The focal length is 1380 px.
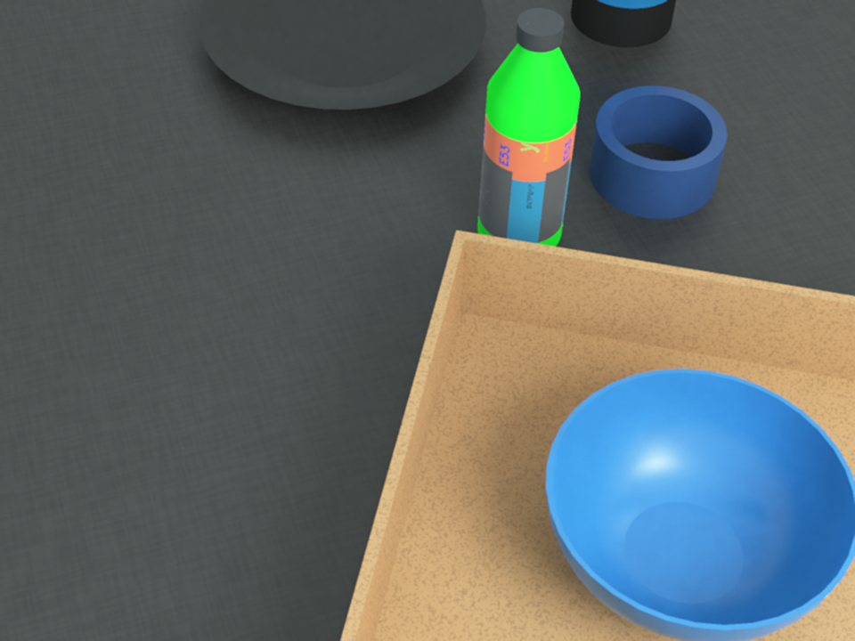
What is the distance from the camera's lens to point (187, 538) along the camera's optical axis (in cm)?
83.7

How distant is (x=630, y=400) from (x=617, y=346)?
0.103m

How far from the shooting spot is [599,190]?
1.045 metres

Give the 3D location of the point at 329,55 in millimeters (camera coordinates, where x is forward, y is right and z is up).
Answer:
(1146, -82, 220)

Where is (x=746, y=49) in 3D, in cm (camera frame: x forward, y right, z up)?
(117.2, 27.1, 23.0)

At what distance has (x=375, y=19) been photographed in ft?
3.875

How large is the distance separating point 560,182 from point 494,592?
0.980 feet

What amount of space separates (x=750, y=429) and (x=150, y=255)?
0.439m

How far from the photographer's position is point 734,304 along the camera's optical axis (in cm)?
89.8

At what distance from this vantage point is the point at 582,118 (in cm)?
110.6

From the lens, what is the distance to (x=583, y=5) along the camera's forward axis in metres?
1.162

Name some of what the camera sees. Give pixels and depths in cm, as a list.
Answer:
- bottle (529, 135): 91.3 cm
- bowl (701, 505): 85.3 cm

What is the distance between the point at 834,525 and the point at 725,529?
0.229ft

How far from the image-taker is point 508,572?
32.40 inches

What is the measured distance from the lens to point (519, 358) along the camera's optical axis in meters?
0.934

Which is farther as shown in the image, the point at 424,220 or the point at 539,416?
the point at 424,220

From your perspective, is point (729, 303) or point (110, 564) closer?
point (110, 564)

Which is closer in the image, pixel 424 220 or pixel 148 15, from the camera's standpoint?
pixel 424 220
